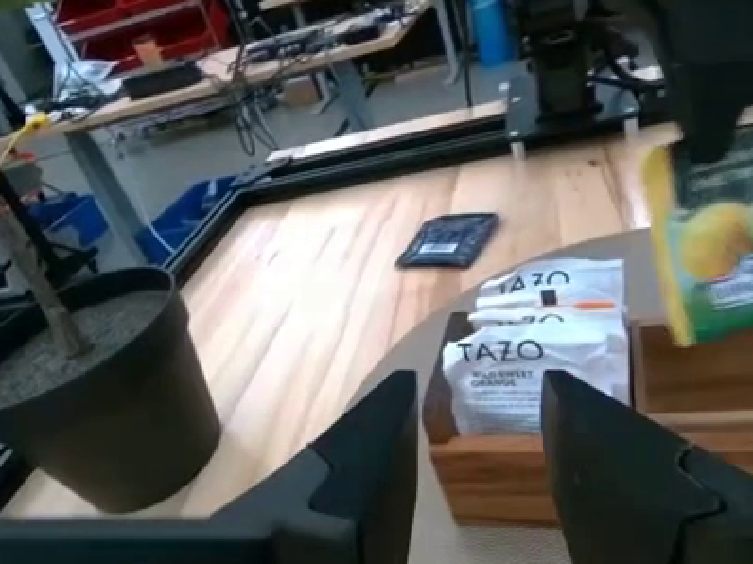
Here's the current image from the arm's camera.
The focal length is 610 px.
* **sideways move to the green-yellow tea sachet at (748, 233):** 11 cm to the right
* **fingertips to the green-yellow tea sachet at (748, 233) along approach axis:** 13 cm
